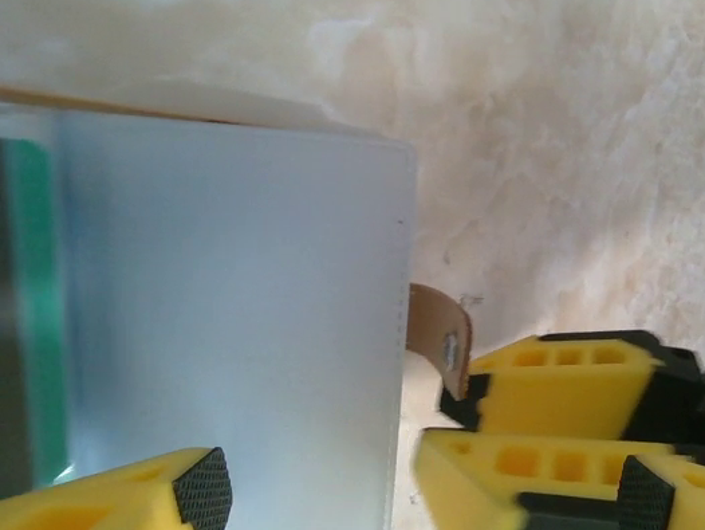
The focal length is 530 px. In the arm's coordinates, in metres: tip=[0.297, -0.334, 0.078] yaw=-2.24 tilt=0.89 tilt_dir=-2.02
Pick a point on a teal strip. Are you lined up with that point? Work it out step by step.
Teal strip: at (30, 321)
Where the gripper would land, going straight down: (250, 385)
Gap right in the image ≈ -0.041 m
Gap up in the image ≈ 0.028 m
Image right, in the arm's axes = (cos(yaw), sin(yaw)) = (cos(-2.24), sin(-2.24)) = (-0.620, -0.784)
Image up, in the arm's axes = (-sin(yaw), cos(yaw)) = (0.784, -0.620)
Move = gap right * image right + gap up * image up = -0.041 * (-0.620, -0.784) + 0.028 * (0.784, -0.620) = (0.047, 0.015) m
Target = tip + move = (0.297, -0.334) + (0.047, 0.015) = (0.344, -0.319) m
Length of the move = sqrt(0.047^2 + 0.015^2) = 0.049 m
Lined up (within 0.02 m)? 0.049 >= 0.02, so no
